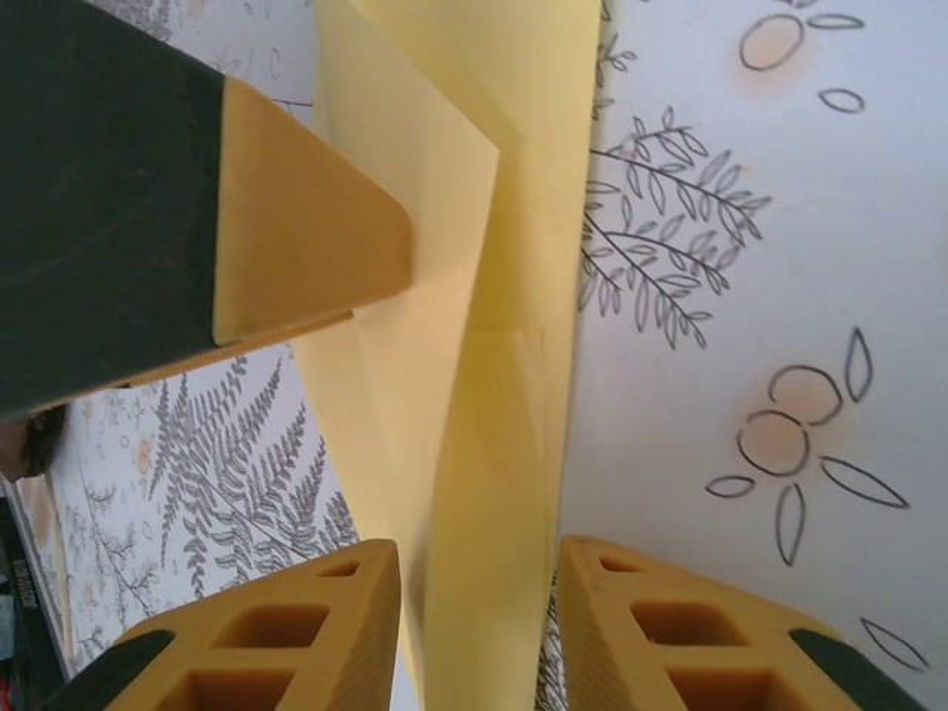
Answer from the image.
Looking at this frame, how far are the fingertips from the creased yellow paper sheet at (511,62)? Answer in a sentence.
The gap from the gripper tips to the creased yellow paper sheet at (511,62) is around 9.3 cm.

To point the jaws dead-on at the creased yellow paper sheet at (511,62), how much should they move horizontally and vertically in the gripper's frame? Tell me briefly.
Move 0.6 cm to the right and 7.3 cm up.

